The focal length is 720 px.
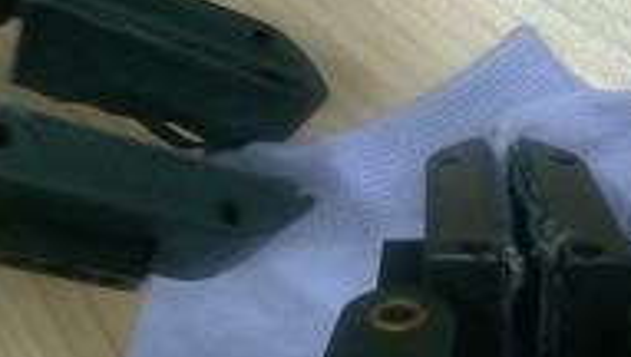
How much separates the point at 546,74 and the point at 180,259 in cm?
6.5

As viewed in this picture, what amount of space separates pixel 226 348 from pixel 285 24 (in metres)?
0.07

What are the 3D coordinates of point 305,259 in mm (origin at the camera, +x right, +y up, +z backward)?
(-1, -11, -102)

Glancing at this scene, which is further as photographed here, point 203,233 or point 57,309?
point 57,309

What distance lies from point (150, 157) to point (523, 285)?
0.05 m

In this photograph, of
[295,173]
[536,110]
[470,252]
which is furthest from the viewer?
[295,173]

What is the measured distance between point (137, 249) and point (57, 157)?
1.6 centimetres

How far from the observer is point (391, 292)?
7.3cm

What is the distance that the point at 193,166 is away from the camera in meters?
0.09

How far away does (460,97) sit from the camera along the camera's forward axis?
0.361 ft

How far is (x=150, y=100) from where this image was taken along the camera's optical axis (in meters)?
0.11

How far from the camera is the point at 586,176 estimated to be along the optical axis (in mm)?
85

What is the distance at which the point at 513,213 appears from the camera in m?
0.09

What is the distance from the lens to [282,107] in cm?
10.5

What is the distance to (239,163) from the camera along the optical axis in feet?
0.40

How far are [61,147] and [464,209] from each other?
4.5 cm

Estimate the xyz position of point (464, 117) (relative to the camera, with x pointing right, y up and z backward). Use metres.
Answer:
(0.022, 0.009, -0.104)

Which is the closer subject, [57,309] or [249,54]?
[249,54]

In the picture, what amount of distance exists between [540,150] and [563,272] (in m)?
0.03

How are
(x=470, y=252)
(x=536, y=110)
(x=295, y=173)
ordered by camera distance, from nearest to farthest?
(x=470, y=252), (x=536, y=110), (x=295, y=173)

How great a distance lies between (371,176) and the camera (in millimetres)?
104

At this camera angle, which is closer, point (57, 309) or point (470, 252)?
point (470, 252)

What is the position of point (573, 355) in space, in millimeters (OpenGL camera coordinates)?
(27, -19, -73)
